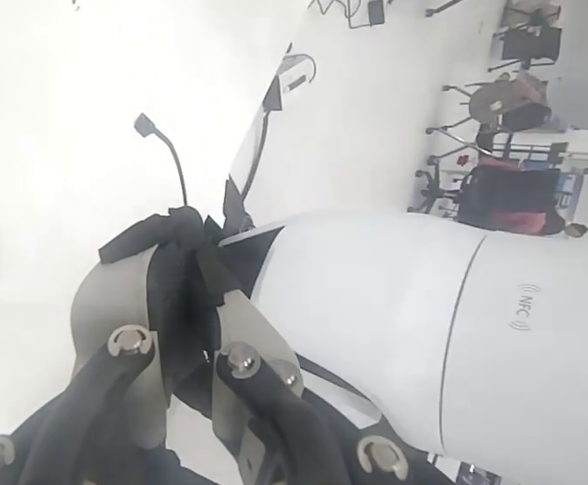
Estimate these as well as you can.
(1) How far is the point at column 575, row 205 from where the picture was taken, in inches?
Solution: 159.9 in
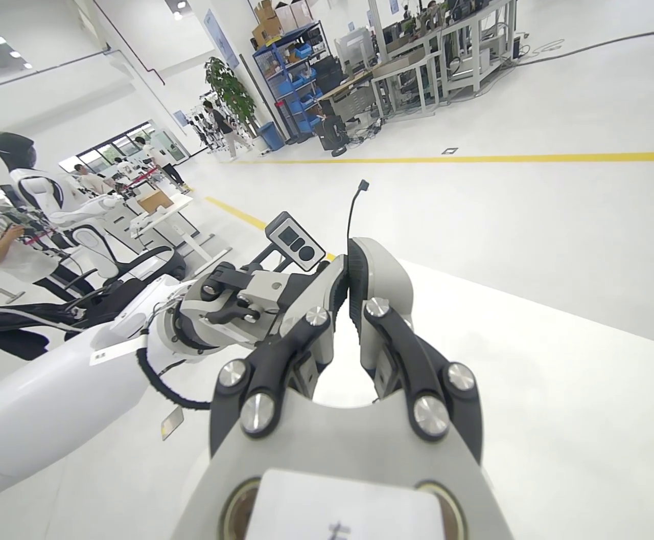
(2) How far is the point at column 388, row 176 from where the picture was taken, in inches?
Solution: 97.0 in
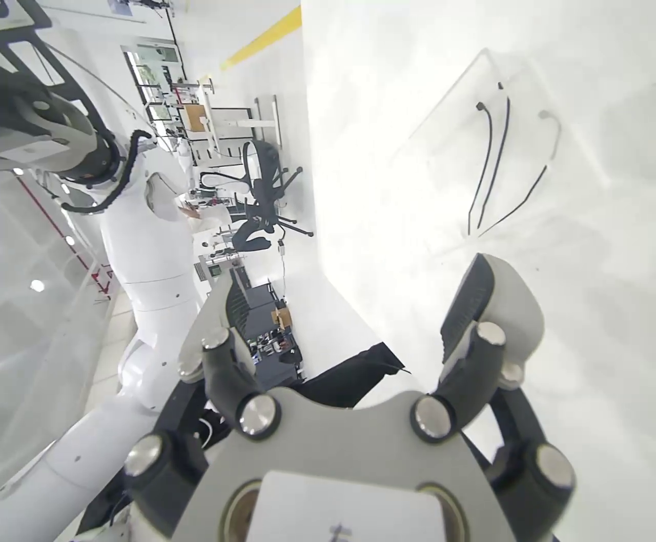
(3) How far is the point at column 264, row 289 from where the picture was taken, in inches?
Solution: 192.9 in
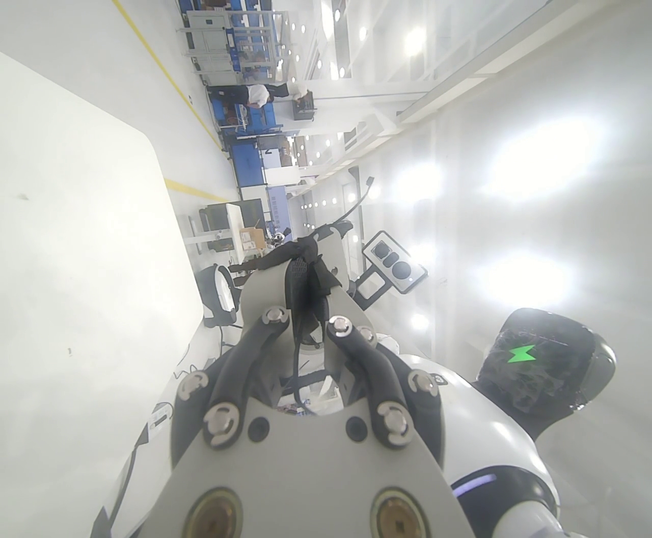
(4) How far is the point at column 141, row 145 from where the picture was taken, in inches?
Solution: 24.5 in
